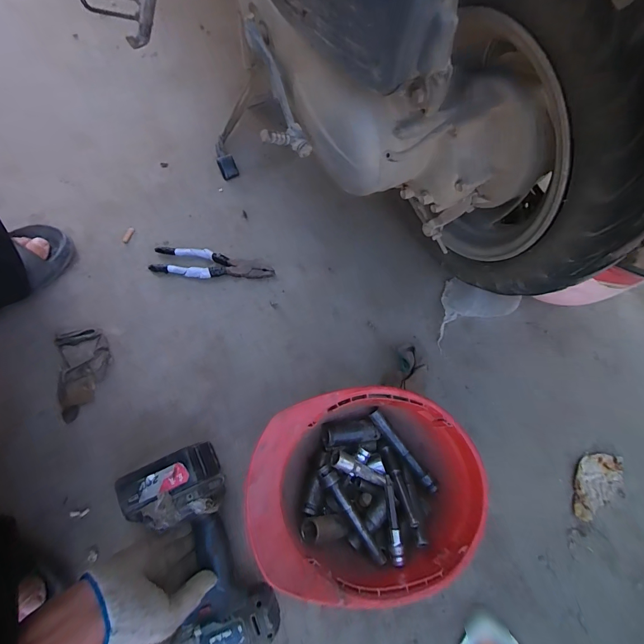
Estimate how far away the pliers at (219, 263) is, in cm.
61.7
